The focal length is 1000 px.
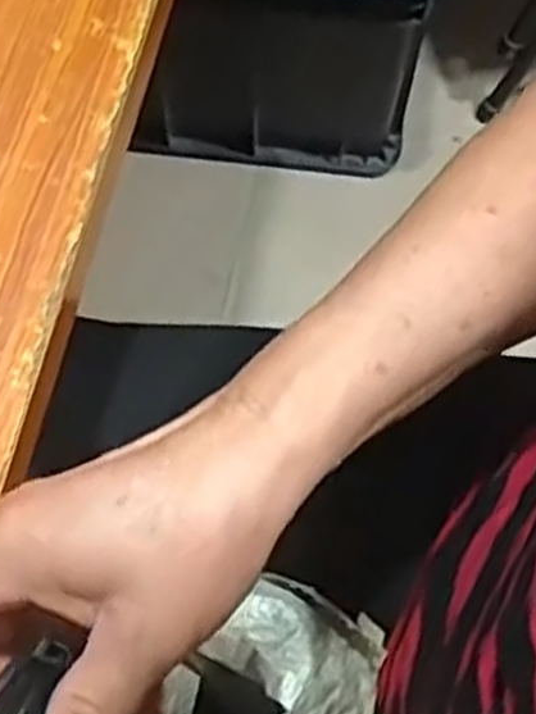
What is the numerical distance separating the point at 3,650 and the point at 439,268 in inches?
7.33

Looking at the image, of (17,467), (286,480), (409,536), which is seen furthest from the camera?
(409,536)

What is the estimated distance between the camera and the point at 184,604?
0.289 meters

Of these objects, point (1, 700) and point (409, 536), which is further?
point (409, 536)

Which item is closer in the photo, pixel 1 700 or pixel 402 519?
pixel 1 700

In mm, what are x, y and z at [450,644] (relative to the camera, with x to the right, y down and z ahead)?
(72, 114, 413)

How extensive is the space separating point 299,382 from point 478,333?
0.062m

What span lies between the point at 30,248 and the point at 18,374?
0.182 ft

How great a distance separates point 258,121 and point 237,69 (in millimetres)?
68

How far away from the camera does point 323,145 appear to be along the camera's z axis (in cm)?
107.0

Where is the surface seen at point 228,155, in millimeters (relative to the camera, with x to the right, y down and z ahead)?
(-42, -219, 1070)

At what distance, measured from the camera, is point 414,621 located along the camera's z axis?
1.424 feet

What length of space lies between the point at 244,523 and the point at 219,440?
0.082 ft

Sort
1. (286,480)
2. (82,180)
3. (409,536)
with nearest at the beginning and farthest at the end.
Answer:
(286,480)
(82,180)
(409,536)

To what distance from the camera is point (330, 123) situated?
3.460 ft

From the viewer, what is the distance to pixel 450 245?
0.321 metres

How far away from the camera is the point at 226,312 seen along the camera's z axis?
3.538 feet

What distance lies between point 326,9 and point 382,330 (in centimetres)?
58.5

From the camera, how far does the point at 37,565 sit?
0.288m

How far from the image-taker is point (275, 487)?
11.69 inches

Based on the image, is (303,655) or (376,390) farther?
(303,655)

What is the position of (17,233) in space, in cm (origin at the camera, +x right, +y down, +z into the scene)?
(-10.5, -5.2, 41.1)

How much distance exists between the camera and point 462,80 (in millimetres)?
1114
